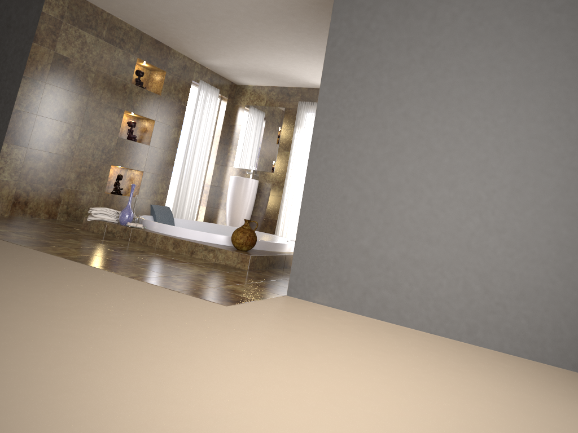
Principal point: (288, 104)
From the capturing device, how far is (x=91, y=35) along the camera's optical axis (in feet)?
18.9

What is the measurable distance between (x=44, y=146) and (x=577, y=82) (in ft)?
16.4

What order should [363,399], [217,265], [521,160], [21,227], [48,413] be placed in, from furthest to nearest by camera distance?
[21,227]
[217,265]
[521,160]
[363,399]
[48,413]

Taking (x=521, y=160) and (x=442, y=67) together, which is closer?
(x=521, y=160)

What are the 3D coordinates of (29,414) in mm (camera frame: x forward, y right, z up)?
(1111, -592, -707)

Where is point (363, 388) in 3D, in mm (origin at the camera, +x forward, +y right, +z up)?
(1665, 253, -971)

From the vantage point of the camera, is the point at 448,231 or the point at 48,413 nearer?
the point at 48,413

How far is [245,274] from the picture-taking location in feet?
12.5

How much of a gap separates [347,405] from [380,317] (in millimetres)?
1498

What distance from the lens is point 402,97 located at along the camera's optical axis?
3201 millimetres

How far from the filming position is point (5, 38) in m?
5.33

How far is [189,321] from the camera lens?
2.14m

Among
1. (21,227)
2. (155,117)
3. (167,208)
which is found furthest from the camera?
(155,117)

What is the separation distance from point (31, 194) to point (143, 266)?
2516 mm

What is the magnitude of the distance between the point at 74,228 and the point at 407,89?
12.1 ft

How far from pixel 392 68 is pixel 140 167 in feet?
14.4

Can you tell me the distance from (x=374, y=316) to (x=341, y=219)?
603 millimetres

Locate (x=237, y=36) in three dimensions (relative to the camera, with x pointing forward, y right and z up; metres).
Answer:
(6.04, -0.63, 0.84)

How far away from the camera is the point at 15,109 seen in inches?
196

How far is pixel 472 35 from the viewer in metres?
3.11

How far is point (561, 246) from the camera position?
102 inches

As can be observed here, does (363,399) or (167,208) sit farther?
(167,208)

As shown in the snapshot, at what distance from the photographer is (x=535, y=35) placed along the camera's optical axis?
2.94 meters
